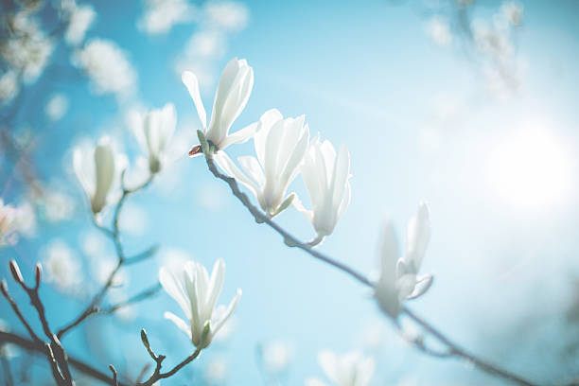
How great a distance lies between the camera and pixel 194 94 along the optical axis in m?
0.35

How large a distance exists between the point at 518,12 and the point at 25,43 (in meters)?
2.40

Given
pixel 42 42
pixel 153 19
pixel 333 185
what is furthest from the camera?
pixel 153 19

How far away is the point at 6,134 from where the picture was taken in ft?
4.91

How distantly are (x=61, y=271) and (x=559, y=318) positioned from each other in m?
4.85

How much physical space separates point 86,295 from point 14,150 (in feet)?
2.36

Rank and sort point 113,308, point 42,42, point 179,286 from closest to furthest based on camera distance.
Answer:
point 179,286 < point 113,308 < point 42,42

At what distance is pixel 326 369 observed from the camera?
527 millimetres

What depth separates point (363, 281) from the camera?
325 millimetres

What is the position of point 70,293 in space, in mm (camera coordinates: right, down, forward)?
(-909, 418, 1473)

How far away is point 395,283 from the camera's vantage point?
0.30 meters

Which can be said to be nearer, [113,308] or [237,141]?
[237,141]

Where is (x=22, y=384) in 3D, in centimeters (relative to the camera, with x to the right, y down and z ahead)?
(-59, 42, 78)

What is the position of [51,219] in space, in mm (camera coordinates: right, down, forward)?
(-1373, 156, 2047)

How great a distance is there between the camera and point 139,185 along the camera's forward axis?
0.48 metres

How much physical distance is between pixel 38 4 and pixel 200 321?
5.08 feet

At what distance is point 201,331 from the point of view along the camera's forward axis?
398mm

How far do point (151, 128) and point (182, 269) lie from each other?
206mm

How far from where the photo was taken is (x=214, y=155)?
35cm

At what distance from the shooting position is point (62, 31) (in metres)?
1.44

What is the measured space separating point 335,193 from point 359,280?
0.27ft

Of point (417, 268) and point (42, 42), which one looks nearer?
point (417, 268)
